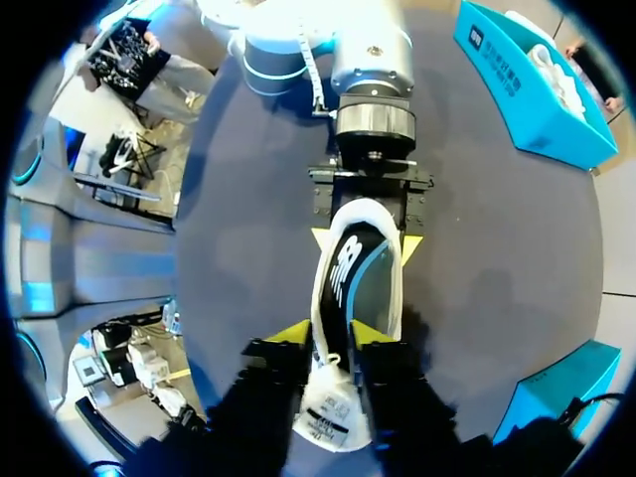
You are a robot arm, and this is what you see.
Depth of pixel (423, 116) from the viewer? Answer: Roughly 26.1 cm
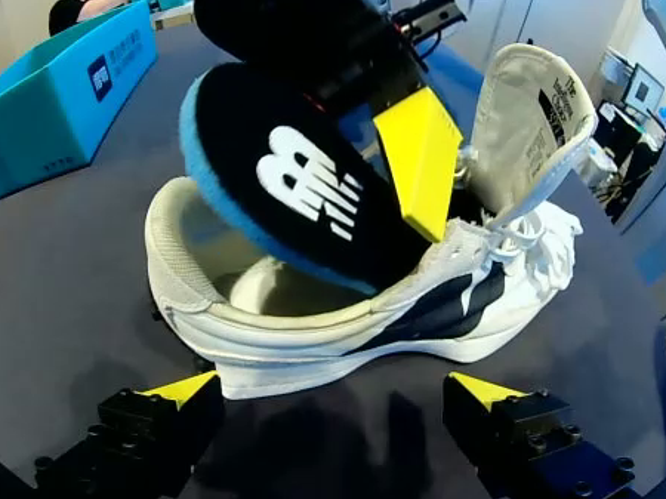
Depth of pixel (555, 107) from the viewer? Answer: Roughly 9.3 cm
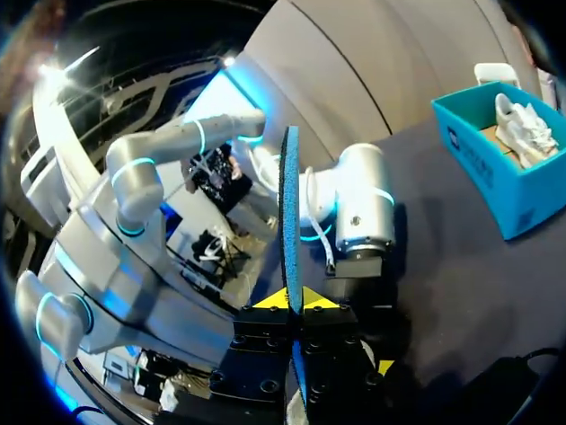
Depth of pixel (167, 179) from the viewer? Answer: Roughly 248.5 cm
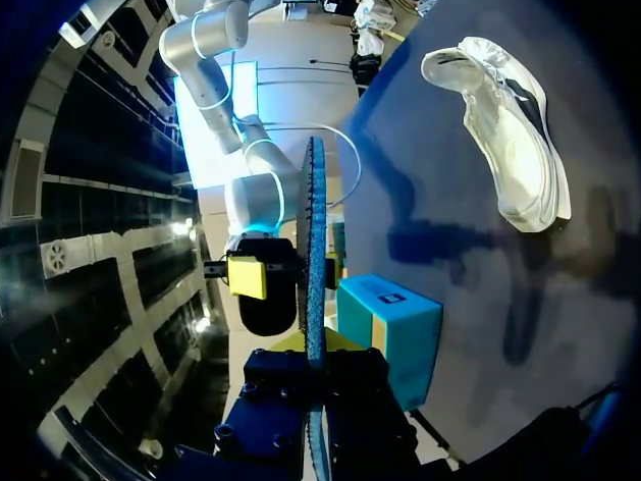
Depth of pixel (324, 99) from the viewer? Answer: Roughly 196.2 cm
